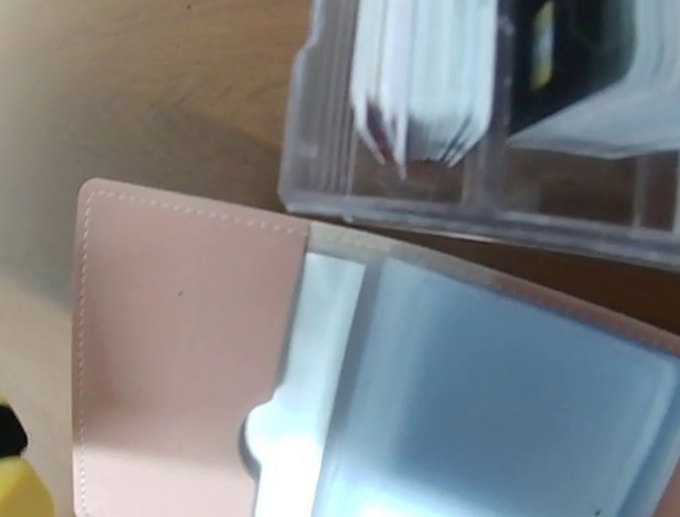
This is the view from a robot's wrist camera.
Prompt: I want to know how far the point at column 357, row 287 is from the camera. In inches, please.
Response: Looks like 4.4 in.

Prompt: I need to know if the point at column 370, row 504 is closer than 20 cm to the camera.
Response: yes

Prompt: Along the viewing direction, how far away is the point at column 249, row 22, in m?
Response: The point at column 249, row 22 sits about 0.143 m away.

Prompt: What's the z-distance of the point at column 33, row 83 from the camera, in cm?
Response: Looks like 21.5 cm.

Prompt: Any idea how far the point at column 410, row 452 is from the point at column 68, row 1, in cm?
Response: Approximately 23.2 cm.

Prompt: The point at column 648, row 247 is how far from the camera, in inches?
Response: Depth: 3.6 in.

